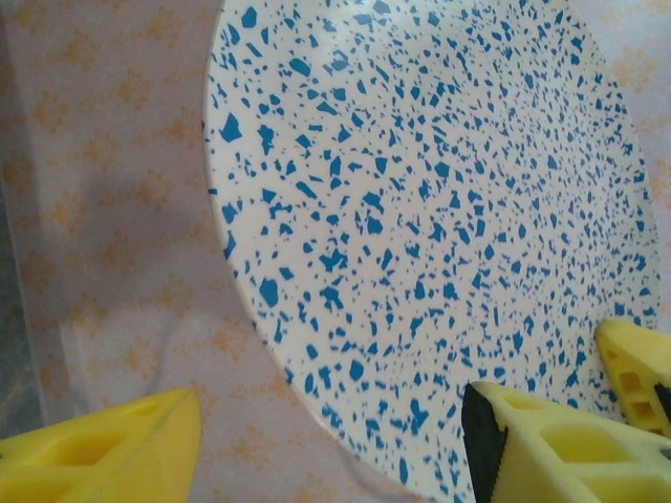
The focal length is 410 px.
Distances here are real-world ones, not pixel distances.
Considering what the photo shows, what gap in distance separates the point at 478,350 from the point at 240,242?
0.338ft

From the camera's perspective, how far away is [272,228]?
11.8 cm

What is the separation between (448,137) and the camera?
0.167 m

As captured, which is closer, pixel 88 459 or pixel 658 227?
pixel 88 459

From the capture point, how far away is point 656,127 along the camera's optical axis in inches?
19.08

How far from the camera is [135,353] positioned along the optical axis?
1.775 ft

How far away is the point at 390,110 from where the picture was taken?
0.153m

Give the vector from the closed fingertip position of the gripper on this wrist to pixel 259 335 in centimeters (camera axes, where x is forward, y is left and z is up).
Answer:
(1.4, 2.0, 1.3)

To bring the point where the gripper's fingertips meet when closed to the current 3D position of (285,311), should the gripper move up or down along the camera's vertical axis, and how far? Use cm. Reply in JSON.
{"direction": "up", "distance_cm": 1.8}

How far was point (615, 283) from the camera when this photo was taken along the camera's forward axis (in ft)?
0.703

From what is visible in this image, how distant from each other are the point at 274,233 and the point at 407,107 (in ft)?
0.257

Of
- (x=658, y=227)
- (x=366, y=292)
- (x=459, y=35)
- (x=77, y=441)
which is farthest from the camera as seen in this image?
(x=658, y=227)

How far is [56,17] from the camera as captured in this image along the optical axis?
22.27 inches

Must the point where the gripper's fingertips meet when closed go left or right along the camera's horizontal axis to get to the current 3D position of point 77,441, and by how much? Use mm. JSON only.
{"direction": "left", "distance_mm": 45}

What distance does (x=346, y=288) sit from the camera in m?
0.132

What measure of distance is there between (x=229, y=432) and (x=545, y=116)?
500mm

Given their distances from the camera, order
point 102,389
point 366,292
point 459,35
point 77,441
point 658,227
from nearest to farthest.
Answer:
point 77,441
point 366,292
point 459,35
point 658,227
point 102,389

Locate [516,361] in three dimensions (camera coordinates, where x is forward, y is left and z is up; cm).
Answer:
(16.8, -7.6, -4.5)

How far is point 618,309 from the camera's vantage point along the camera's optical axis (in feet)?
0.689

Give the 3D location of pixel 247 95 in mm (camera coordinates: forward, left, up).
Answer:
(118, 24, 45)

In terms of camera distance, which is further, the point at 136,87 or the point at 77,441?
the point at 136,87

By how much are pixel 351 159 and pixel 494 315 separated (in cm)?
8.6

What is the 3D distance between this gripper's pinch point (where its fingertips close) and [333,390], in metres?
0.026

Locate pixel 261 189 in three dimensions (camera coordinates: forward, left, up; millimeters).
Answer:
(118, 20, 18)

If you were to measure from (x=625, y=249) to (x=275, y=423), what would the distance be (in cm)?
43.8

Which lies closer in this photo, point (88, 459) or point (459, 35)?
point (88, 459)

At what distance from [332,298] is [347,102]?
0.068 m
